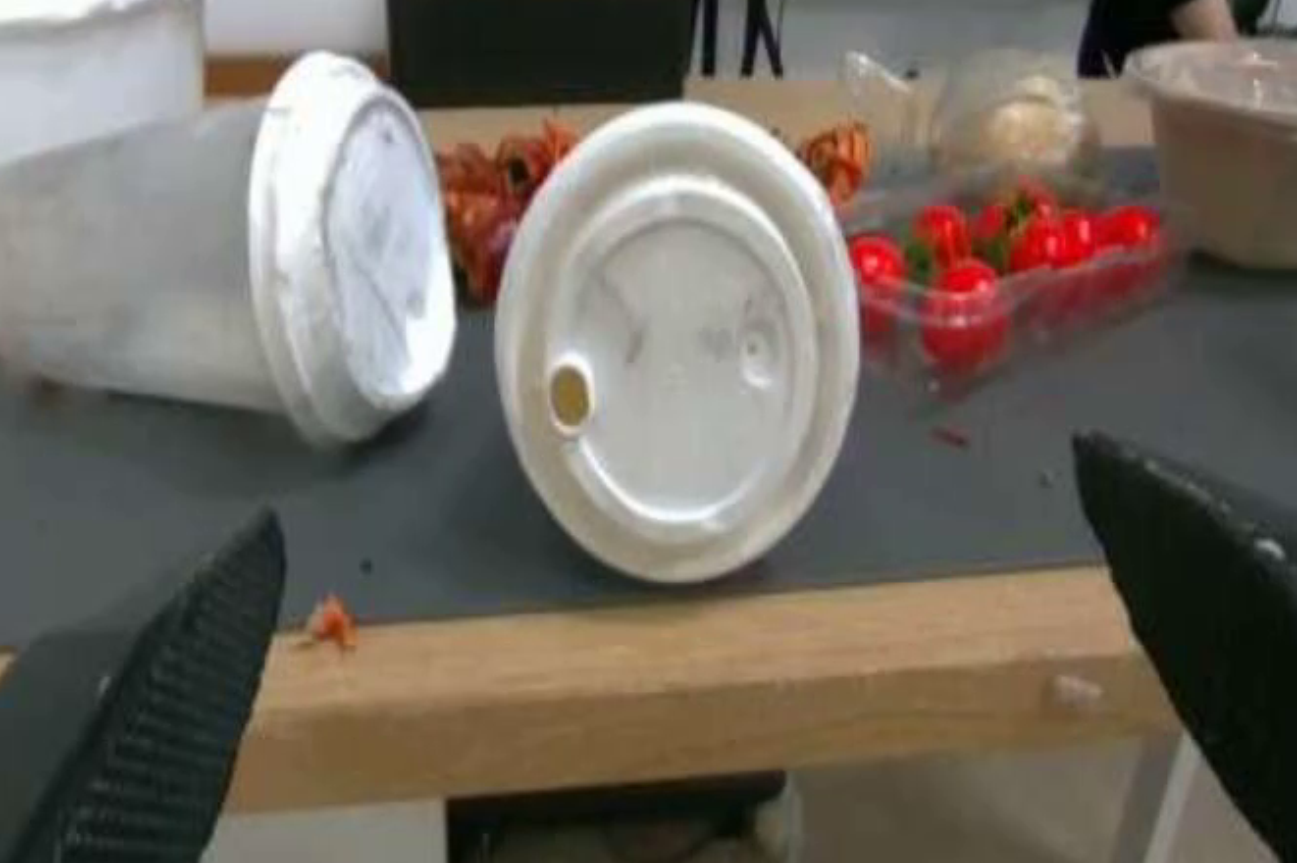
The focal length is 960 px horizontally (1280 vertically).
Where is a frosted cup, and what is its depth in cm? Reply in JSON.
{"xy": [232, 255], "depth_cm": 25.8}
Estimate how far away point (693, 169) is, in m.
0.223
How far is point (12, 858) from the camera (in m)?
0.068
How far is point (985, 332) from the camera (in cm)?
34.2
